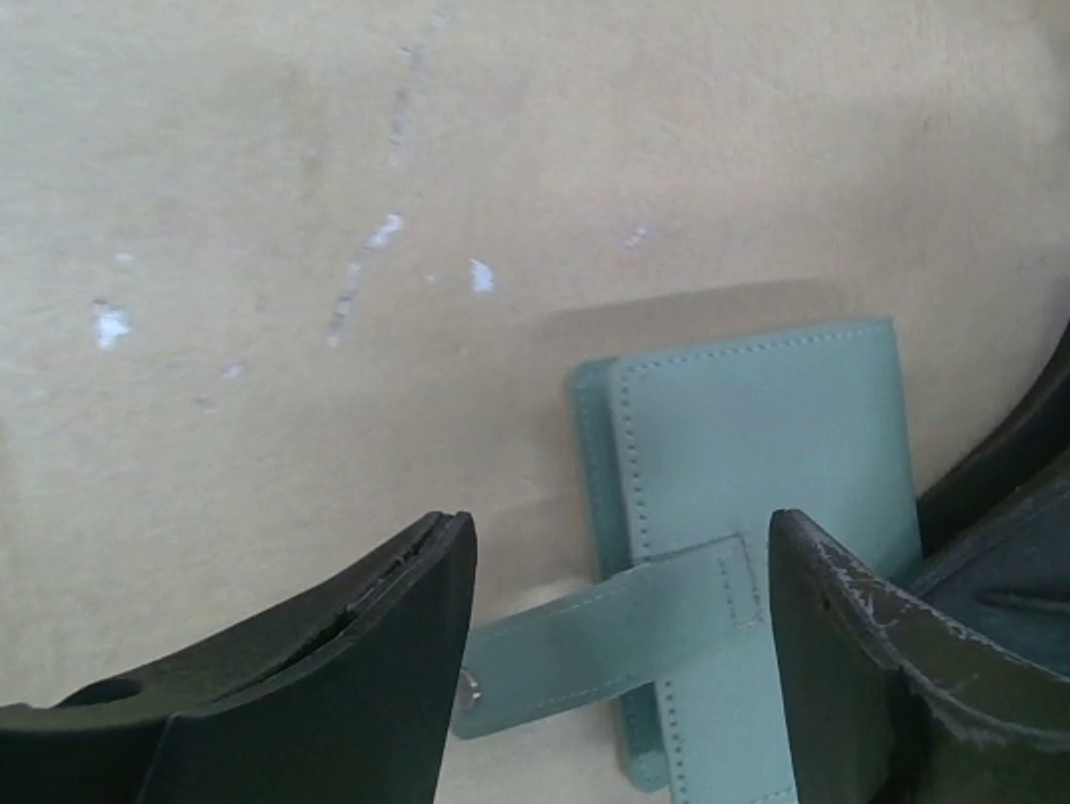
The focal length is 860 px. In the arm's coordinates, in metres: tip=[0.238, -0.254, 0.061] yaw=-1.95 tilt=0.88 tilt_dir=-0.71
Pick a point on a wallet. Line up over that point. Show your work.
Wallet: pixel (740, 428)
Going straight down, the gripper lands at: (546, 494)
Gap right in the image ≈ 0.035 m
Gap up in the image ≈ 0.016 m
Image right, in the arm's axes = (cos(yaw), sin(yaw)) = (cos(-1.95), sin(-1.95)) = (-0.370, -0.929)
Image up, in the arm's axes = (-sin(yaw), cos(yaw)) = (0.929, -0.370)
Move = gap right · image right + gap up · image up = 0.035 · (-0.370, -0.929) + 0.016 · (0.929, -0.370) = (0.002, -0.038) m
New position = tip + move = (0.238, -0.254) + (0.002, -0.038) = (0.240, -0.292) m
Length of the move = √(0.002² + (-0.038)²) = 0.038 m
Already lined up (within 0.02 m)? 0.038 ≥ 0.02, so no
